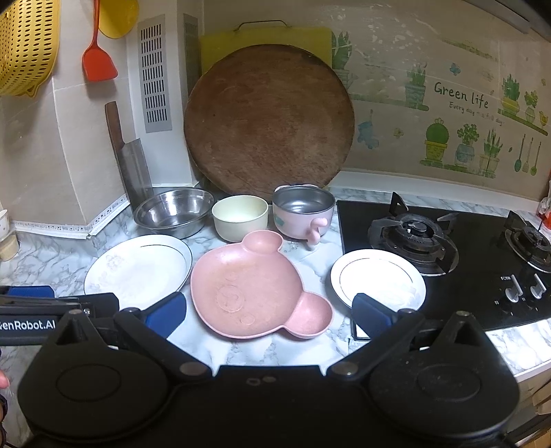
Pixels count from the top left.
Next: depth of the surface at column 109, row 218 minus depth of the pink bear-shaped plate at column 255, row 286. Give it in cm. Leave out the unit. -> 9.3
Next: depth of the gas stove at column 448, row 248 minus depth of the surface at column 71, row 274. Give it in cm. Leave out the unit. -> -5.4
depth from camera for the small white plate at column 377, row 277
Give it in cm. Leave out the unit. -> 37.4
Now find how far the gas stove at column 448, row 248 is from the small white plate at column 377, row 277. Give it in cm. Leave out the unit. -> 13.7
